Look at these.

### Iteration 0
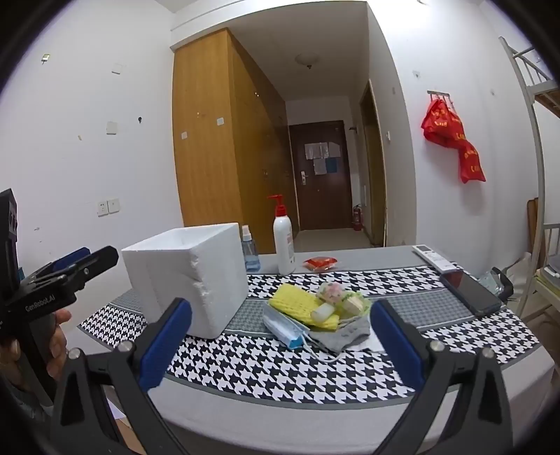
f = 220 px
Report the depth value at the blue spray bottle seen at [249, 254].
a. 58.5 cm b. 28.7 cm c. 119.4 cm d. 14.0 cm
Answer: a.
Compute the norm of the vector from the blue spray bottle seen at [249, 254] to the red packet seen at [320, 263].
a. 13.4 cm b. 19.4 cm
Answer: b.
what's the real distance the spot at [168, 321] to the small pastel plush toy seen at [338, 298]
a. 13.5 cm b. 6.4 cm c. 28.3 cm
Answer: c.

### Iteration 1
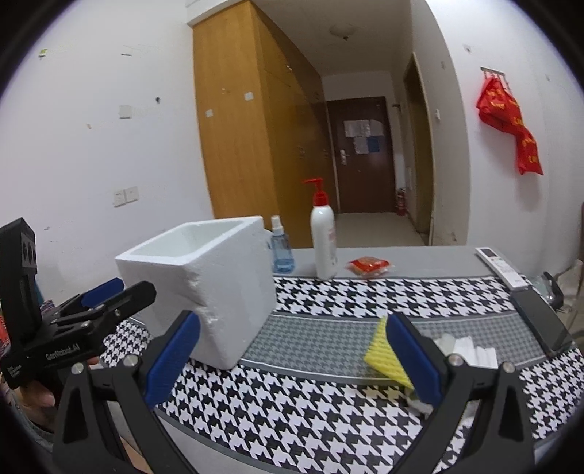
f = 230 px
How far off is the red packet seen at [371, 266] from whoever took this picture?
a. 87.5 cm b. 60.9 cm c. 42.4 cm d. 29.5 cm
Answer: c.
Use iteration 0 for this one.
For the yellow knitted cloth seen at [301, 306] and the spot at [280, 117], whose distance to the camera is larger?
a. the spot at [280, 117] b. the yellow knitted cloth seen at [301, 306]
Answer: a.
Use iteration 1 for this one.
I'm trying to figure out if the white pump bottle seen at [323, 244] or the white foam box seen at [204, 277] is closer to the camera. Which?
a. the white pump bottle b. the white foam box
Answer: b.

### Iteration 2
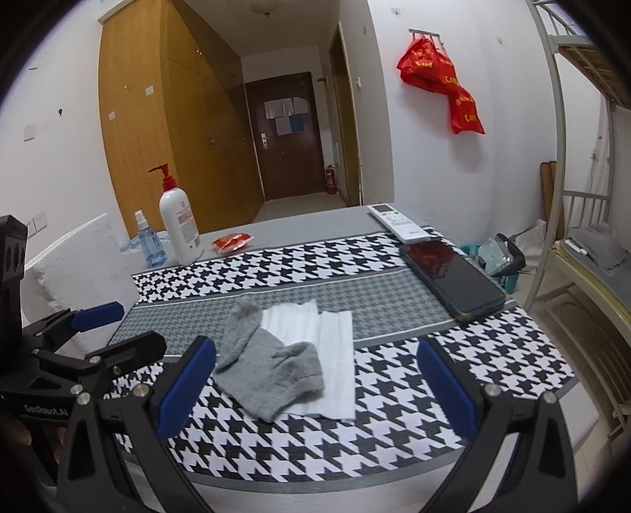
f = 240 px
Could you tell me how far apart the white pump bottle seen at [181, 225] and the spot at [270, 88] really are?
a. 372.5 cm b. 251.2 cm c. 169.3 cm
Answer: a.
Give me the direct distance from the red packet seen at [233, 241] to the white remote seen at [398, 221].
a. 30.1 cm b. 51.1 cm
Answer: a.
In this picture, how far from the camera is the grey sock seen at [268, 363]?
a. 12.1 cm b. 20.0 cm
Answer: b.
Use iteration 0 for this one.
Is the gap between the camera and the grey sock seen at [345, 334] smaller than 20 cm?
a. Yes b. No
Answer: b.

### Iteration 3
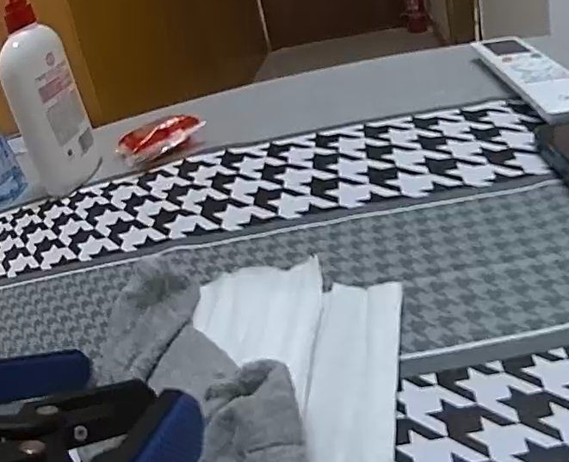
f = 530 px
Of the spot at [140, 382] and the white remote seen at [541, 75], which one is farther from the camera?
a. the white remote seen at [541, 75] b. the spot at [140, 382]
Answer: a.
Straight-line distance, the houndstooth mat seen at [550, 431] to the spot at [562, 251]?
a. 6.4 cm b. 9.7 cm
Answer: b.
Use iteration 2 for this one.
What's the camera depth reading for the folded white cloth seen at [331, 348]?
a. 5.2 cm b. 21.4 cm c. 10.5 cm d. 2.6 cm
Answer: b.
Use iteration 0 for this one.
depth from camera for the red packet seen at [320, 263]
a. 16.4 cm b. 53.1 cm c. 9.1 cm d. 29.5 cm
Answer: b.
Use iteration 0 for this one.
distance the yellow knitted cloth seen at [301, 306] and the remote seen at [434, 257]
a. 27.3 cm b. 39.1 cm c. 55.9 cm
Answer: b.
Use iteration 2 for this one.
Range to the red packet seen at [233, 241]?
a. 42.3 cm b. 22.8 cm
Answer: a.
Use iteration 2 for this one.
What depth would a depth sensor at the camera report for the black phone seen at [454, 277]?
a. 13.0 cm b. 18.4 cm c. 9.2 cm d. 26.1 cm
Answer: d.
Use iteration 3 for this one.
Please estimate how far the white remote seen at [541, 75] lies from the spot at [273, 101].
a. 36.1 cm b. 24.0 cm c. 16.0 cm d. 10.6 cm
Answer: b.
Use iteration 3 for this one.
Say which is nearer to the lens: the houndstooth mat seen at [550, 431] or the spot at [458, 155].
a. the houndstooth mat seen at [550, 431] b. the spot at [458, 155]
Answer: a.
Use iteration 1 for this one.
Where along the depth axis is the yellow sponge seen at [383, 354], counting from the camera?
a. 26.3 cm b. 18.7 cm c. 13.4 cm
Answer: b.
